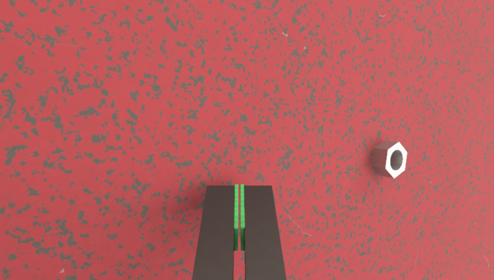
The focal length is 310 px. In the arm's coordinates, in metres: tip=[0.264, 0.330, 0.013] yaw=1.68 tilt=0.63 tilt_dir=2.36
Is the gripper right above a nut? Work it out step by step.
Nut: at (383, 158)
Where the gripper would land if it went straight down: (230, 190)
Error right in the picture ≈ 0.099 m
Error up in the picture ≈ 0.008 m
Picture right, in the arm's axes = (cos(yaw), sin(yaw)) = (cos(1.68), sin(1.68)) = (-0.109, 0.994)
Picture up, in the arm's axes = (-sin(yaw), cos(yaw)) = (-0.994, -0.109)
Move = error right · picture right + error up · picture up = 0.099 · (-0.109, 0.994) + 0.008 · (-0.994, -0.109) = (-0.019, 0.098) m
Goal = tip + move = (0.264, 0.330) + (-0.019, 0.098) = (0.245, 0.428) m
Length of the move = √((-0.019)² + 0.098²) = 0.100 m
Lined up (within 0.02 m)? 0.100 ≥ 0.02, so no
